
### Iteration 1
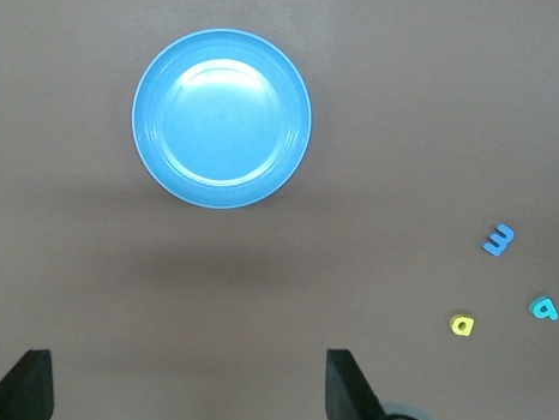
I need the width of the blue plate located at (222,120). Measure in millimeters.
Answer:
199

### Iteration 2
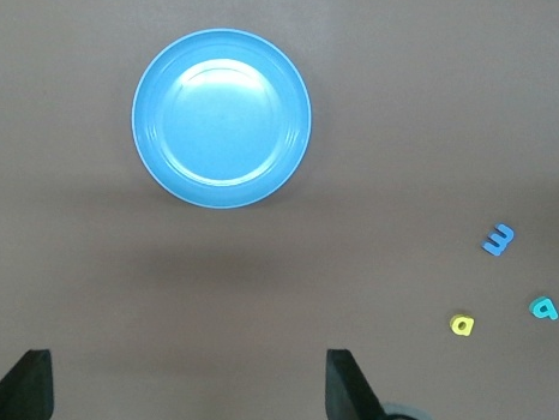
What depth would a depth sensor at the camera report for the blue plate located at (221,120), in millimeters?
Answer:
529
